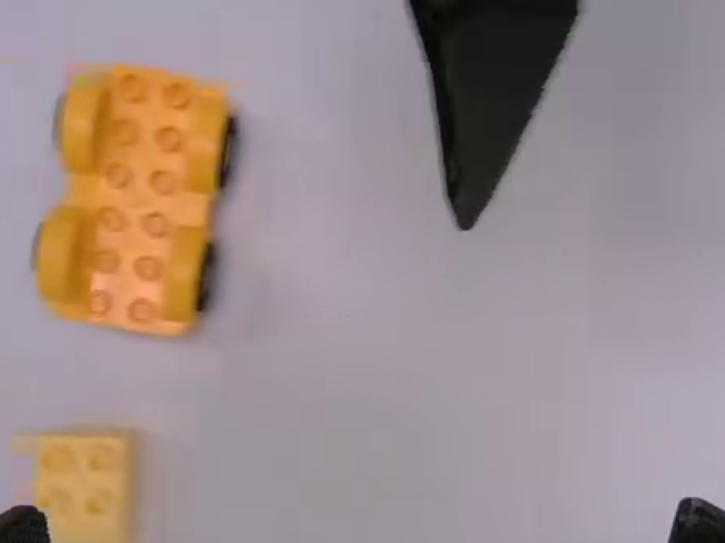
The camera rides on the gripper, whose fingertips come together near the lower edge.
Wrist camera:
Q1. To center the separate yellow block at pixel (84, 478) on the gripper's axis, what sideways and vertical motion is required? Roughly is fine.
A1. 0.10 metres left and 0.08 metres down

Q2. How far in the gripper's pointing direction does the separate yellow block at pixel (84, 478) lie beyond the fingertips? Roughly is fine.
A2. 0.11 metres

